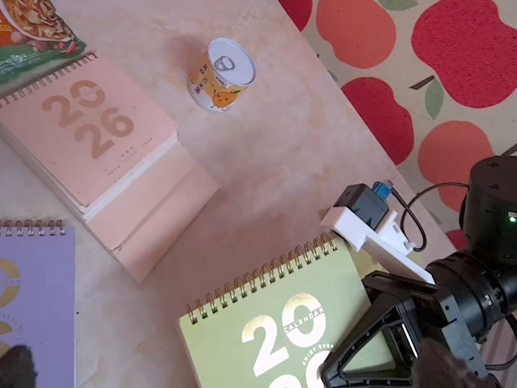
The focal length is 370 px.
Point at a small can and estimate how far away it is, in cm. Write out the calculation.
Location: (222, 75)
Endpoints: (204, 108), (241, 46)
Apparent size = sqrt((241 - 204)^2 + (108 - 46)^2) = 72 px
Real size ≈ 9.4 cm
Distance = focal length * real size / apparent size = 370 * 9.4 / 72 = 48.3 cm
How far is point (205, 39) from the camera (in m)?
0.592
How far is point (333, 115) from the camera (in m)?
0.666
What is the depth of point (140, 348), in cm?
33.1
